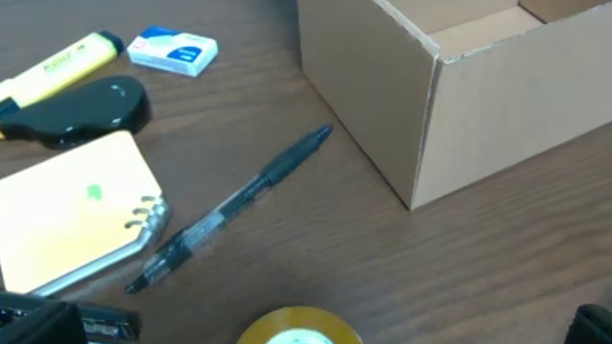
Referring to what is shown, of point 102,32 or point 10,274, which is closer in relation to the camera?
point 10,274

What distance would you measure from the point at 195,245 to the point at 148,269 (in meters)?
0.03

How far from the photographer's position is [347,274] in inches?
9.97

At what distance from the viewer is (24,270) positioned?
24.7 centimetres

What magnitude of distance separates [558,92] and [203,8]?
0.28 m

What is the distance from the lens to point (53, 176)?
0.937 feet

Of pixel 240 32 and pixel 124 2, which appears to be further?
pixel 124 2

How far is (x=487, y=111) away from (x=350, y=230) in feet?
0.29

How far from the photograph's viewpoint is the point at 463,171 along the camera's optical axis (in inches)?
10.75

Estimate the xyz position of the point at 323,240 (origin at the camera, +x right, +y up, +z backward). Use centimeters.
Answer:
(0.9, -3.4, -26.6)

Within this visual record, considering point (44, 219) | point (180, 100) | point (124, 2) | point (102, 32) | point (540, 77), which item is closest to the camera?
point (540, 77)

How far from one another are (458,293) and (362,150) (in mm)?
101

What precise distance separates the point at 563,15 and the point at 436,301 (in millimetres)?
238

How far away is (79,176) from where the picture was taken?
0.933 ft

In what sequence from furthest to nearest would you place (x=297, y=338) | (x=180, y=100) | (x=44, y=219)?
(x=180, y=100)
(x=44, y=219)
(x=297, y=338)

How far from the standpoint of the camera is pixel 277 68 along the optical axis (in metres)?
0.36

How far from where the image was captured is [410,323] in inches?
9.27

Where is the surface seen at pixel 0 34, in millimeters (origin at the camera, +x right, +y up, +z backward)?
(-235, 106, -401)

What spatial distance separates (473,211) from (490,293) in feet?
0.15

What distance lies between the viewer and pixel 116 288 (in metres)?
0.25

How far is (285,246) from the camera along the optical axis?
0.27 meters

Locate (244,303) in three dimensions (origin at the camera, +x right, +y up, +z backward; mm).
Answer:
(-28, -60, -246)

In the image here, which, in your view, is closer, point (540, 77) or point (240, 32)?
point (540, 77)
